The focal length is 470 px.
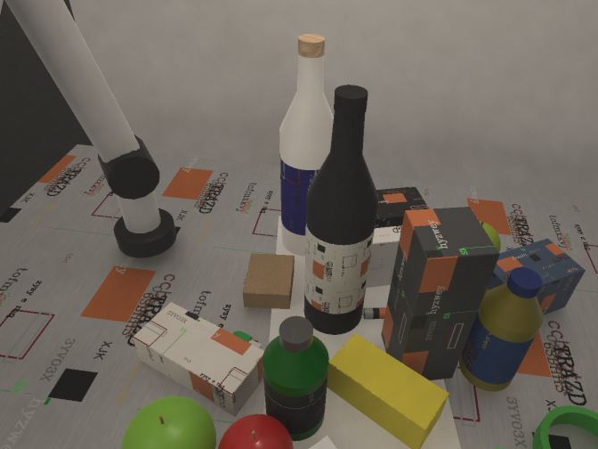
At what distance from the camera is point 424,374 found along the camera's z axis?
0.519 meters

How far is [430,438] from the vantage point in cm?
47.8

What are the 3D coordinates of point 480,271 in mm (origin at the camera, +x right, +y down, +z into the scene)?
(165, 43, 418)

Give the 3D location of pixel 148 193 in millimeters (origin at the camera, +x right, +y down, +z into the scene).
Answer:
(-197, -40, 628)

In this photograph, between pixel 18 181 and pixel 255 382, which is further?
pixel 18 181

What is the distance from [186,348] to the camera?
1.685ft

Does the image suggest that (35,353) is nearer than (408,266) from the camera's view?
No

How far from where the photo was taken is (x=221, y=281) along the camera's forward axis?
2.134 feet

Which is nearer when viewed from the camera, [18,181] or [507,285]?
[507,285]

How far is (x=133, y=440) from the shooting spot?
411 mm

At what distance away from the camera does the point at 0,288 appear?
640mm

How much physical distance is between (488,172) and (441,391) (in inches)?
23.74

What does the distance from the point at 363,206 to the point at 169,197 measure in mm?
438

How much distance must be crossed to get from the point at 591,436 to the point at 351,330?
0.925 ft

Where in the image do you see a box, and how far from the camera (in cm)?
(386,391), 46.7 cm

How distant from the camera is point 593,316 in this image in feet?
1.973

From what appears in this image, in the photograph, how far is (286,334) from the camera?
1.337ft

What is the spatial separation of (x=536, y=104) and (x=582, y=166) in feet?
0.572

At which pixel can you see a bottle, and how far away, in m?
[340, 222], 0.465 m
